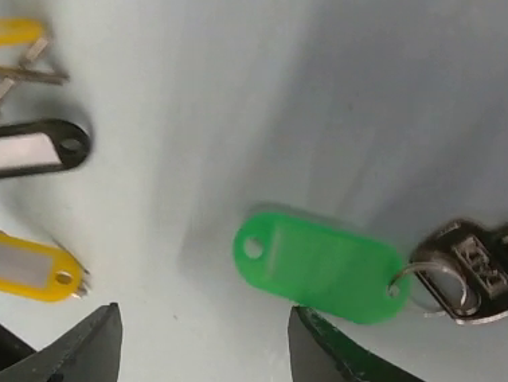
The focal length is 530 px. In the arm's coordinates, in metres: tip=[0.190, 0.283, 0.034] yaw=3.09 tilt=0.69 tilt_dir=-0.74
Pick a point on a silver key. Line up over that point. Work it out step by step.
Silver key: pixel (493, 260)
Spot straight below the gripper: (238, 285)
Gap right in the image ≈ 0.067 m
Gap up in the image ≈ 0.027 m
Image right, in the arm's axes = (cos(yaw), sin(yaw)) = (cos(3.09), sin(3.09)) = (-0.999, 0.052)
Image up, in the arm's axes = (-sin(yaw), cos(yaw)) = (-0.052, -0.999)
Move = gap right * image right + gap up * image up = 0.067 * (-0.999, 0.052) + 0.027 * (-0.052, -0.999) = (-0.068, -0.023) m
New position = tip + move = (0.190, 0.283) + (-0.068, -0.023) = (0.122, 0.260) m
Length of the move = sqrt((-0.068)^2 + (-0.023)^2) = 0.072 m
Lined up before moving (within 0.02 m)? 0.072 >= 0.02, so no
